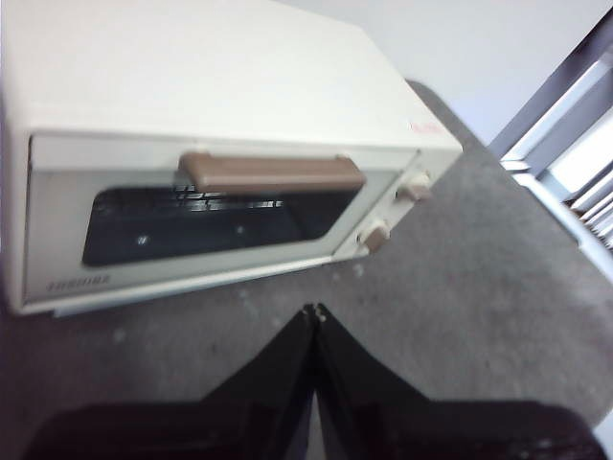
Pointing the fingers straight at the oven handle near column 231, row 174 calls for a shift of 5.1cm to the left and 1.1cm up.
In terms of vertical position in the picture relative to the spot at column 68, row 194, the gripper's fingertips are further down.
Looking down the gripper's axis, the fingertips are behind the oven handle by 15.2cm.
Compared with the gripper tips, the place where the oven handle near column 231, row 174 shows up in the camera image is higher.
